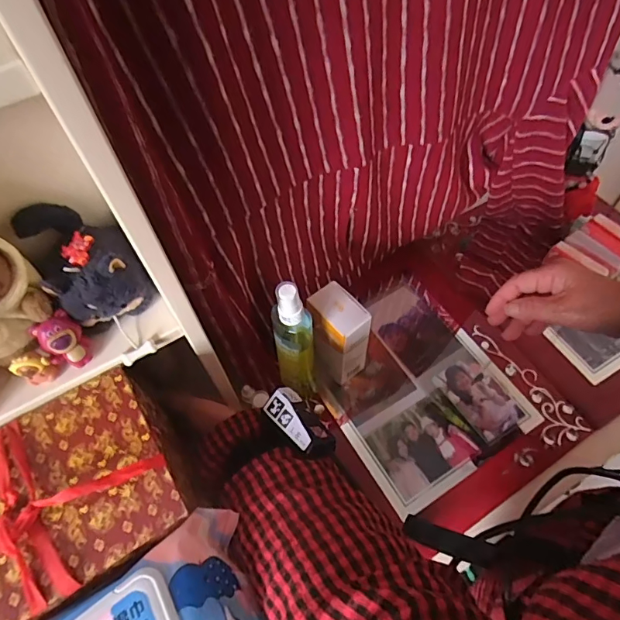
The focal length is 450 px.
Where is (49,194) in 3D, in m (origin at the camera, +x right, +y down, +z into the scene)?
(-0.190, -0.084, 0.326)

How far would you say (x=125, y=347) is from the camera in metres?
0.35

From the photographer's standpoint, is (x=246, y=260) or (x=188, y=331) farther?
(x=246, y=260)

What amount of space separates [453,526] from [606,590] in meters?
0.33

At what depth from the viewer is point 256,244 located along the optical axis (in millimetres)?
467

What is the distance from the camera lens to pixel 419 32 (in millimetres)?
368

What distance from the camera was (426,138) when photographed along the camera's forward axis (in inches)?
18.47

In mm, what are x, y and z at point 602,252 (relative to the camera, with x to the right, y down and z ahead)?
(386, -76, 588)

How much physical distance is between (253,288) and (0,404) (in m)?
0.27

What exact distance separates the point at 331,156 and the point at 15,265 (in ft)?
0.93

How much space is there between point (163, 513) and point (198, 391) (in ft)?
0.80

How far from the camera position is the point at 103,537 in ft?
0.96

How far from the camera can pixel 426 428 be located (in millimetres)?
536

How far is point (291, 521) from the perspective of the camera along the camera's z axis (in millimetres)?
296

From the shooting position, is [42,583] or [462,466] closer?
[42,583]

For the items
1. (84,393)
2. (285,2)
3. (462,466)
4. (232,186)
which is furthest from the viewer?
(462,466)

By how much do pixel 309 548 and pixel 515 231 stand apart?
1.864 feet

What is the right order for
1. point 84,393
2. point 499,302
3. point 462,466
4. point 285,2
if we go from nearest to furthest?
1. point 285,2
2. point 84,393
3. point 499,302
4. point 462,466

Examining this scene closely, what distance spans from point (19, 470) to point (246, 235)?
0.874 feet

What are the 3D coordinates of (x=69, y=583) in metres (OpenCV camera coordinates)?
(-0.150, 0.171, 0.279)

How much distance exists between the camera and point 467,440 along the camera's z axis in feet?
1.73

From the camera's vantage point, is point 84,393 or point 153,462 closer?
point 153,462

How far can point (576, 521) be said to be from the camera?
334mm
